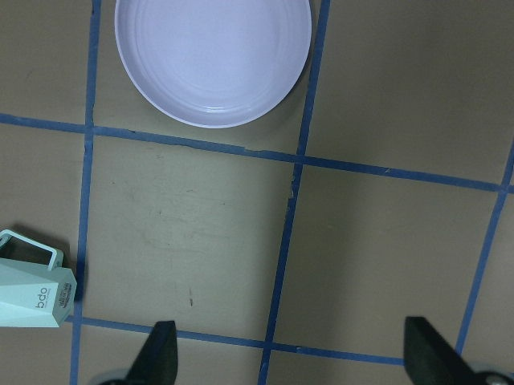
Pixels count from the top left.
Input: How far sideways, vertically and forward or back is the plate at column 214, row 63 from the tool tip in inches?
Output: 2.5 inches to the left; 6.7 inches up; 10.4 inches forward.
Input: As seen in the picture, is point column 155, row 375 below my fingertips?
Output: Yes.
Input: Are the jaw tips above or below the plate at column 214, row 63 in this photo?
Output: Below.
